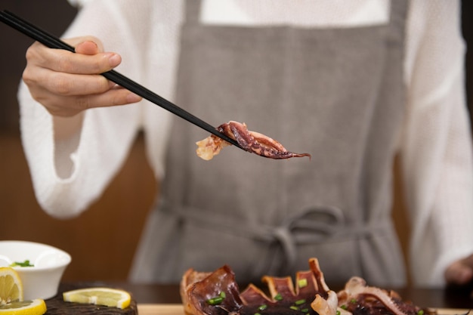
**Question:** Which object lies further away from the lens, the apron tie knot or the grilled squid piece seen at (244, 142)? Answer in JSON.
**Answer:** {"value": "apron tie knot"}

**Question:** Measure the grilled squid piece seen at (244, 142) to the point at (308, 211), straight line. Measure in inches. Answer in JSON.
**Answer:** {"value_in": 12.8}

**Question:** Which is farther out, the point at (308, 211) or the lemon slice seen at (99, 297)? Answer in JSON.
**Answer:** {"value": "point at (308, 211)"}

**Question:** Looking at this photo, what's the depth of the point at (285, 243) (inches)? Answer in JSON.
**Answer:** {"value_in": 36.9}

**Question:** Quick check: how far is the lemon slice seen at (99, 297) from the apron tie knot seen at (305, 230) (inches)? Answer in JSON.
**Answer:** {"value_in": 13.3}

